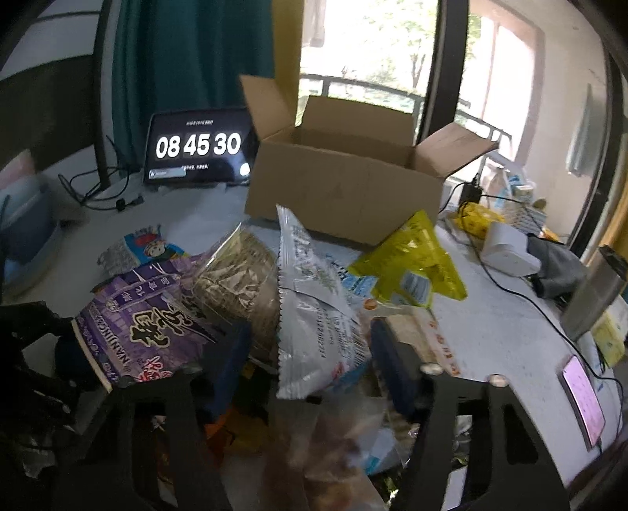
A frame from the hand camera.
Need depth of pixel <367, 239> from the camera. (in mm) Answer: 311 mm or so.
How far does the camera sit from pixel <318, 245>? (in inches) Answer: The camera is 13.9 in from pixel <318, 245>.
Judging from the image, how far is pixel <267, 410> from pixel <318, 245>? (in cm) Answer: Around 24.6 cm, point to point.
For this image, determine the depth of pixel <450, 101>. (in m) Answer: Around 0.429 m.
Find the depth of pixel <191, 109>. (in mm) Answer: Close to 416 mm.
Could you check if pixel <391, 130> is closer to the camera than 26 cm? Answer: No.
